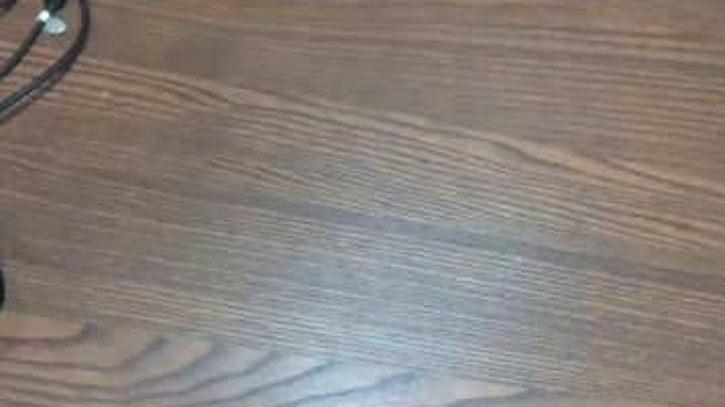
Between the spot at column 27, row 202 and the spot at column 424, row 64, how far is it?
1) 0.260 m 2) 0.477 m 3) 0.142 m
1) 0.260 m
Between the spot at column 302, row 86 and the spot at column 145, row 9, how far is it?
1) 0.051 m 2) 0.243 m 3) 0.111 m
3) 0.111 m
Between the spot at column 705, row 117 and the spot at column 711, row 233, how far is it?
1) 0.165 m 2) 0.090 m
2) 0.090 m
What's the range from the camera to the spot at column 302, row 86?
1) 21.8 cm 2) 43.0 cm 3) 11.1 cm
2) 43.0 cm
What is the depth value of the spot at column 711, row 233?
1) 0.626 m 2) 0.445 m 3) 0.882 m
2) 0.445 m
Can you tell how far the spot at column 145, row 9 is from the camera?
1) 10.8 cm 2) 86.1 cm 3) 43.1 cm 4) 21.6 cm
3) 43.1 cm
